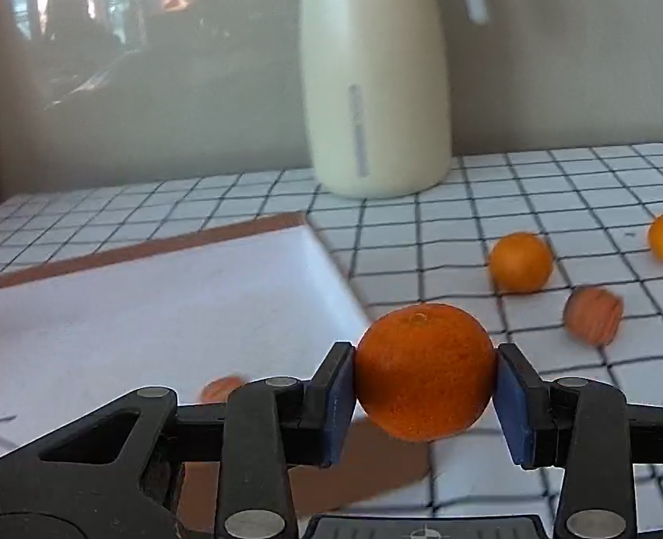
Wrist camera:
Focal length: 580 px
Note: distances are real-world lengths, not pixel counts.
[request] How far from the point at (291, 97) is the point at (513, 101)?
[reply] About 0.246 m apart.
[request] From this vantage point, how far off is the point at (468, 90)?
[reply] Depth: 0.597 m.
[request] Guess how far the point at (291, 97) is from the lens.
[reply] 0.628 m.
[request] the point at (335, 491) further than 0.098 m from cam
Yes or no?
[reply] yes
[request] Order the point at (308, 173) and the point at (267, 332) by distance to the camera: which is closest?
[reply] The point at (267, 332).
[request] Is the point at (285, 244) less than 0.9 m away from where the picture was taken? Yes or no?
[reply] yes
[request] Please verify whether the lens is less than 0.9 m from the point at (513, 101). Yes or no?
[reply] yes
